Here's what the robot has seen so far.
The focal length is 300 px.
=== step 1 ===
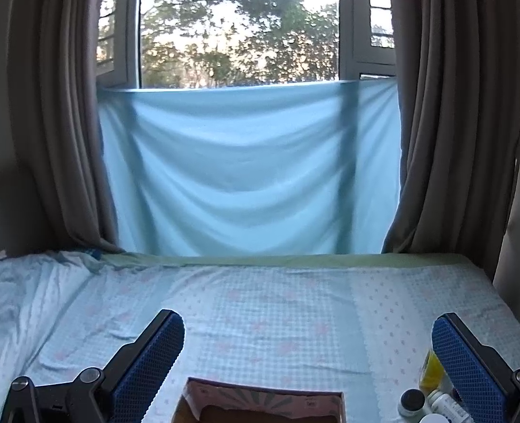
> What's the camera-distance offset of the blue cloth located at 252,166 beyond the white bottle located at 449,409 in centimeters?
Looks like 76.4 cm.
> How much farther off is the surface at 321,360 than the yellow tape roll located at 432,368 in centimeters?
It's 16.1 cm farther away.
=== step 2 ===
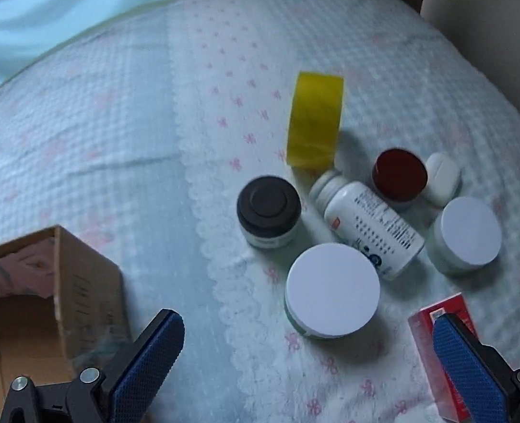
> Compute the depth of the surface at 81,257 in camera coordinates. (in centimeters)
Looks like 19.9 cm.
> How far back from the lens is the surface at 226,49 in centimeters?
It's roughly 39.3 cm from the lens.
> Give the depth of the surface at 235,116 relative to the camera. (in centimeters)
Roughly 32.9 cm from the viewpoint.
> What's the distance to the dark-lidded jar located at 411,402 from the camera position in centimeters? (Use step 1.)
Depth: 44.1 cm.
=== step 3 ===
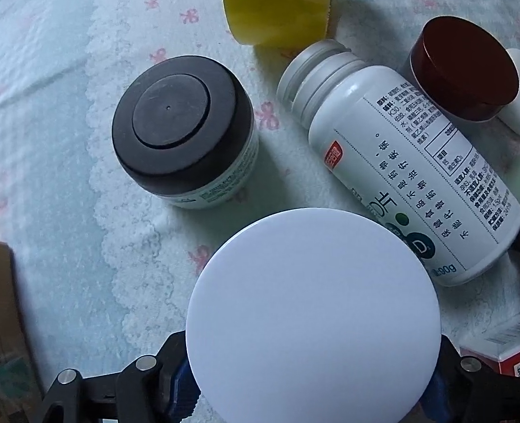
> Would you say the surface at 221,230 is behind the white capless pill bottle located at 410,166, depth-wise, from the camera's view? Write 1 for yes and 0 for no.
1
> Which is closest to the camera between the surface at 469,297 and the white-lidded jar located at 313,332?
Closer: the white-lidded jar located at 313,332
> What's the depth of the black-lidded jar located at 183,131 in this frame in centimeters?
It's about 8.9 cm away.
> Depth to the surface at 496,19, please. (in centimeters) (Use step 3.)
It's 12.6 cm away.
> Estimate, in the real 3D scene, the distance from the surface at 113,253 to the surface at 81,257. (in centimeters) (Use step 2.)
My estimate is 7.6 cm.
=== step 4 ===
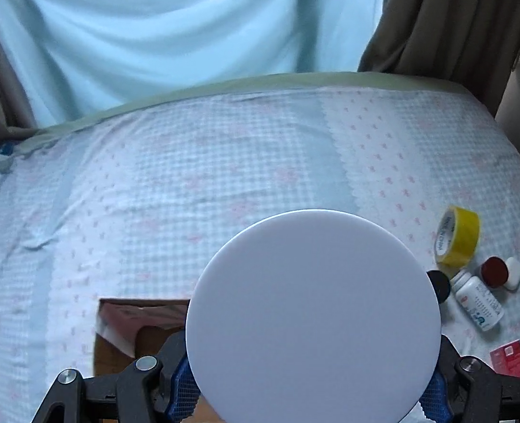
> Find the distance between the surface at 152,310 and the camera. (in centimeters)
34.2 cm.
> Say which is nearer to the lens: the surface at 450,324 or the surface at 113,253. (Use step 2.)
The surface at 450,324 is nearer the lens.
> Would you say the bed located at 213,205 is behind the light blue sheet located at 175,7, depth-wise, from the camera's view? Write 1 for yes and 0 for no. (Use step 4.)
0
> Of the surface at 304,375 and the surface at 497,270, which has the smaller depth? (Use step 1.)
The surface at 304,375 is in front.
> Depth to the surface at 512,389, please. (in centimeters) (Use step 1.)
That's 4.7 cm.
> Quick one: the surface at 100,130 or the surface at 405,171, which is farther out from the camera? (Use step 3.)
Looks like the surface at 100,130.
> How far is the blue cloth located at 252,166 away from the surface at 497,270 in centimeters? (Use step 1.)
It's about 109.5 cm.
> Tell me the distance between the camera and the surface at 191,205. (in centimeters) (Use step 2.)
Roughly 28.7 cm.
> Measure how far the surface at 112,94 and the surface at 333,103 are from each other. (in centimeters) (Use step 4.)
Straight line: 79.0 cm.
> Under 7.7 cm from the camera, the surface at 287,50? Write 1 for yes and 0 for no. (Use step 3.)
0
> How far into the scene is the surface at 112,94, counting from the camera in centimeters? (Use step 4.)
The camera is 92.6 cm from the surface at 112,94.
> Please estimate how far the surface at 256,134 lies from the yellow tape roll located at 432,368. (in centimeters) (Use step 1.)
That's roughly 96.8 cm.
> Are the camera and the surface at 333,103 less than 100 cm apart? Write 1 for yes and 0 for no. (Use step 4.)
1
